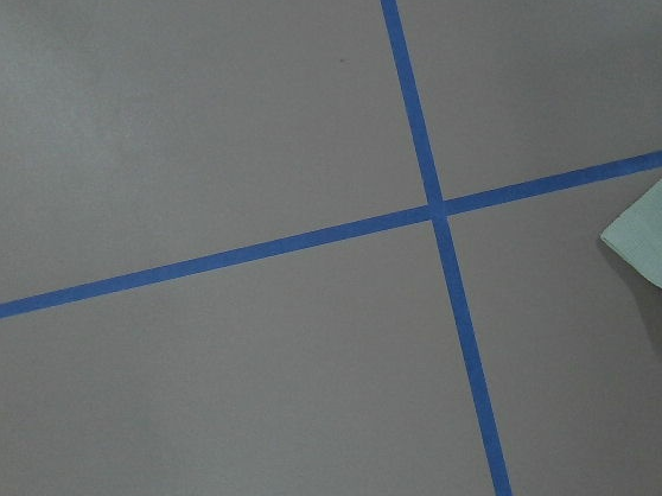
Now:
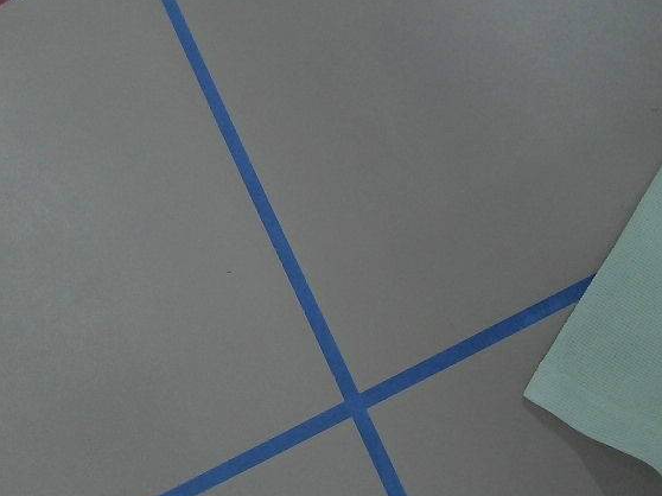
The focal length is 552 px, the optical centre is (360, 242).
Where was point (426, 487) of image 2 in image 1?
[486, 295]
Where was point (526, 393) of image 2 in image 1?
[602, 234]
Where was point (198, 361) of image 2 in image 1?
[297, 138]
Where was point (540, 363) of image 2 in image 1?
[624, 211]
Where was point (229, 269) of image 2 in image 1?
[343, 59]
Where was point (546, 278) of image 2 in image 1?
[653, 134]
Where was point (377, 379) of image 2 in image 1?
[464, 191]
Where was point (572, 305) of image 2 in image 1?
out of view
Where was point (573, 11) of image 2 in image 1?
out of view
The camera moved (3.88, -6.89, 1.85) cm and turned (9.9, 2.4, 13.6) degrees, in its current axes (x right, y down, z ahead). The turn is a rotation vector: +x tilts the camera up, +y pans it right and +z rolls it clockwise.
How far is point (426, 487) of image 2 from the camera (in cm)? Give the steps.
Match in image 1: (486, 295)
Lens distortion: small
Without the rotation = (486, 295) rotated by (-9.9, -2.4, -13.6) degrees = (486, 363)
Shift in y = 363 - 487 = -124 px
Pixels from centre = 363 - 242 = 121 px
Depth = (focal length * move down - pixels from centre * move ahead) / shift = (552 * (-6.89) - 121 * 1.85) / (-124) = (-3803.28 - 223.85) / (-124) = -4027.13 / (-124) = 32.5 cm
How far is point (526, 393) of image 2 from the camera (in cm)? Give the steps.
Match in image 1: (602, 234)
Lens distortion: small
Without the rotation = (602, 234) rotated by (-9.9, -2.4, -13.6) degrees = (579, 275)
Shift in y = 275 - 393 = -118 px
Pixels from centre = 275 - 242 = 33 px
Depth = (focal length * move down - pixels from centre * move ahead) / shift = (552 * (-6.89) - 33 * 1.85) / (-118) = (-3803.28 - 61.05) / (-118) = -3864.33 / (-118) = 32.7 cm
